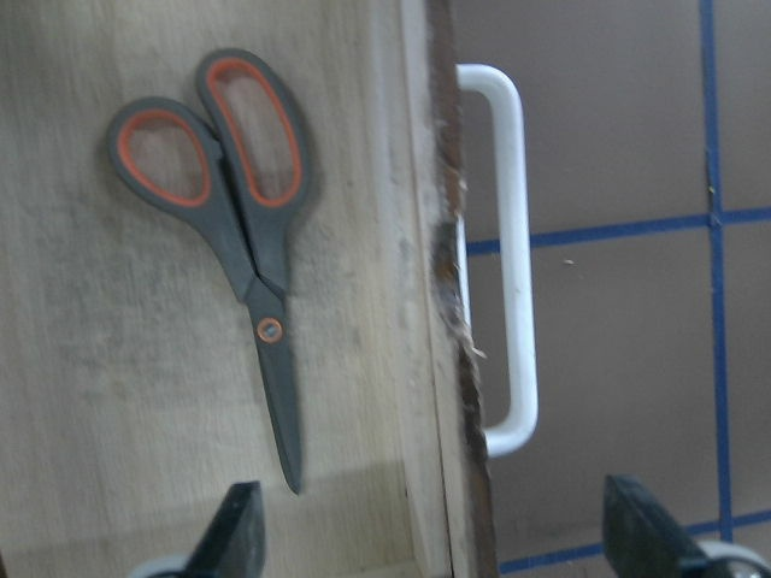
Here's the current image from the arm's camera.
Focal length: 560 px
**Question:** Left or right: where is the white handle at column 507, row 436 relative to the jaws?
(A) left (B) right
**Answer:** (B) right

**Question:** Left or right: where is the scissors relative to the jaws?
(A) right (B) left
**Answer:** (B) left

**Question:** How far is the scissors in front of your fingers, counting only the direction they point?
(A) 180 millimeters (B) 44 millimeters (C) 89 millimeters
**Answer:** (C) 89 millimeters

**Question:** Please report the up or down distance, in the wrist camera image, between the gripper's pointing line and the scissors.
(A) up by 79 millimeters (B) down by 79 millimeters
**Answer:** (A) up by 79 millimeters

